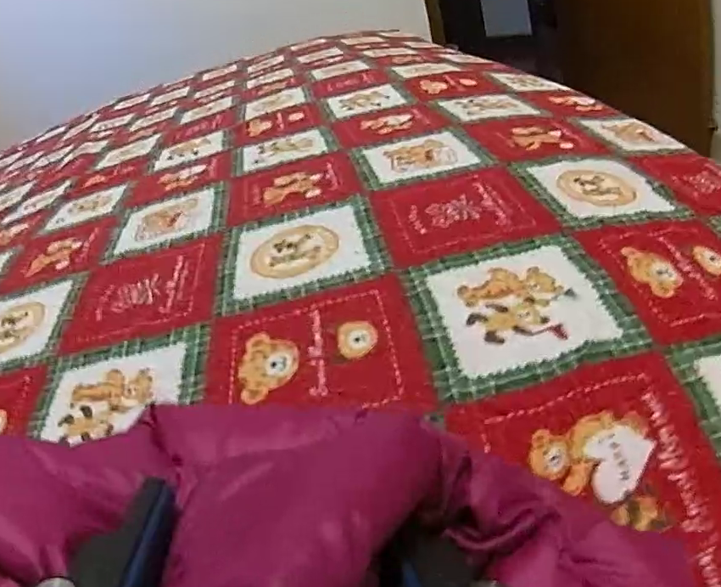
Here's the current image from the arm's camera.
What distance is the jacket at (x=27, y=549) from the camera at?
0.101m
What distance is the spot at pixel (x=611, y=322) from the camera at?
0.199m
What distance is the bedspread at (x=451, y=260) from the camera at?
0.252m
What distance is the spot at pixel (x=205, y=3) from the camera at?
1.647m
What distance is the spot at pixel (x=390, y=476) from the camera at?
0.095m
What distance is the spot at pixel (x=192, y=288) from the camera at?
0.272m
